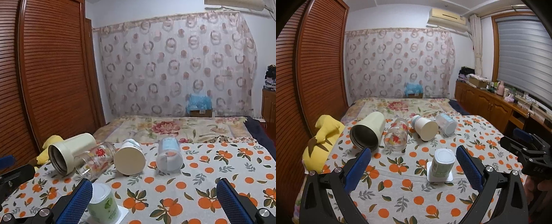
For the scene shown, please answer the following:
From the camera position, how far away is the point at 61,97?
110.0 centimetres

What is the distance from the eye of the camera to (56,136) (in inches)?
29.34

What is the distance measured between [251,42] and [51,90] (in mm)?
2390

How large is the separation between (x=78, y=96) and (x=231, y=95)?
190.1cm

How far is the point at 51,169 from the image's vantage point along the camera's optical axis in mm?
400

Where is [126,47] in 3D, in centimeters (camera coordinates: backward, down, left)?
(-220.2, -98.9, 19.3)

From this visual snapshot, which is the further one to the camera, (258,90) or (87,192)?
(258,90)

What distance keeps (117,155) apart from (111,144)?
0.080 metres

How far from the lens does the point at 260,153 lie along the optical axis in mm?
303

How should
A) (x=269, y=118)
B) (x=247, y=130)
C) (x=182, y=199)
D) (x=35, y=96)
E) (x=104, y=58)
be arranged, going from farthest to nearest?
(x=104, y=58) → (x=269, y=118) → (x=247, y=130) → (x=35, y=96) → (x=182, y=199)

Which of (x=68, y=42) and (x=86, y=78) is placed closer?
(x=68, y=42)

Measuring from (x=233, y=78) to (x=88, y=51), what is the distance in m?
1.838

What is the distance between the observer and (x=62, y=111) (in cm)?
110.7

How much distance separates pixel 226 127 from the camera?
113.4cm

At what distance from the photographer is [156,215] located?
8.18 inches

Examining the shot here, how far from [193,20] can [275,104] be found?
5.132 feet

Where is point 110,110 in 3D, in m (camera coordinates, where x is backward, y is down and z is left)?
(-2.569, -0.026, 0.459)

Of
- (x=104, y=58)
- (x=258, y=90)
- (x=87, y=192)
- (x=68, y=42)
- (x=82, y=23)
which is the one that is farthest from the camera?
(x=104, y=58)

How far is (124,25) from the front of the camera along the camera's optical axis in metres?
2.116

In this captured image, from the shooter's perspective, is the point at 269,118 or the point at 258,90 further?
the point at 258,90

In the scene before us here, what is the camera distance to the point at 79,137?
1.382ft

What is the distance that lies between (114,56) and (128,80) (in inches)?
17.55

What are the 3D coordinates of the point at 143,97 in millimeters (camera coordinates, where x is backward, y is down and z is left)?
(-2330, -226, -79)
